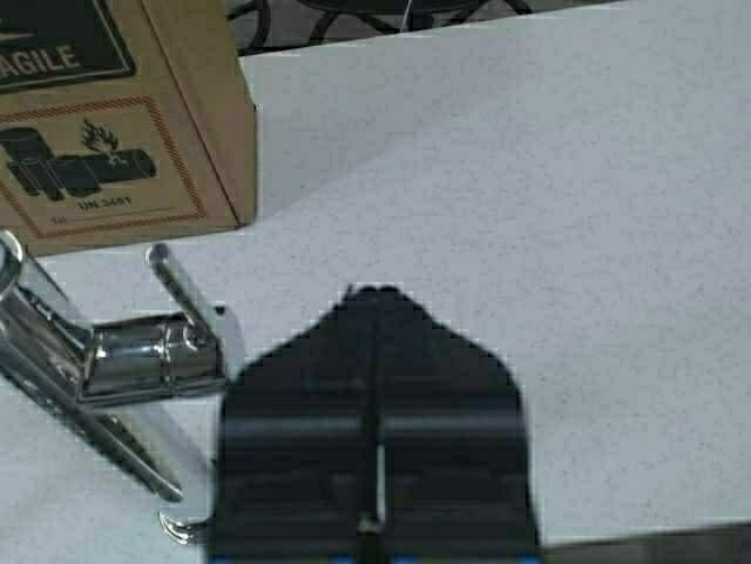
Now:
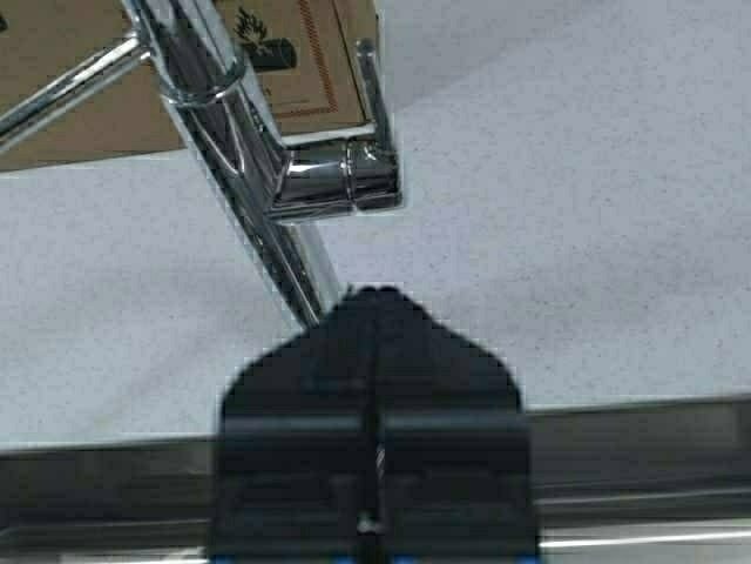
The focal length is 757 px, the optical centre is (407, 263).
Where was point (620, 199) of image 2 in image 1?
[505, 313]
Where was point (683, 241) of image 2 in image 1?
[570, 361]
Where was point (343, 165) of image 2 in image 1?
[160, 349]
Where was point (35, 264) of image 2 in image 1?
out of view
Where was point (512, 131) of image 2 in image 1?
[394, 236]
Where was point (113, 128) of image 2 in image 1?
out of view
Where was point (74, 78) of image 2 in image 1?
out of view
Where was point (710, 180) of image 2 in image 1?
[598, 291]
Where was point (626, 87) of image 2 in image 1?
[513, 186]
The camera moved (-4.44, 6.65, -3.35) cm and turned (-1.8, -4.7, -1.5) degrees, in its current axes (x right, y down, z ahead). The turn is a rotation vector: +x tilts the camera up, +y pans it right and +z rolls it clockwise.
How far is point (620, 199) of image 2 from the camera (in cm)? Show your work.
In image 1: (505, 313)
Lens distortion: small
Corrected for the turn = (505, 313) rotated by (1.8, 4.7, 1.5) degrees = (568, 293)
Parallax in y = 293 - 199 = 94 px
Pixels from centre = 293 - 263 = 30 px
Depth = (focal length * move down - pixels from centre * move ahead) / parallax = (757 * 6.65 - 30 * (-3.35)) / 94 = (5034.05 - (-100.5)) / 94 = 5134.55 / 94 = 54.6 cm
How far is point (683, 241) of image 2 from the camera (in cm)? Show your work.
In image 1: (570, 361)
Lens distortion: small
Corrected for the turn = (570, 361) rotated by (1.8, 4.7, 1.5) degrees = (633, 344)
Parallax in y = 344 - 241 = 103 px
Pixels from centre = 344 - 263 = 81 px
Depth = (focal length * move down - pixels from centre * move ahead) / parallax = (757 * 6.65 - 81 * (-3.35)) / 103 = (5034.05 - (-271.35)) / 103 = 5305.4 / 103 = 51.5 cm
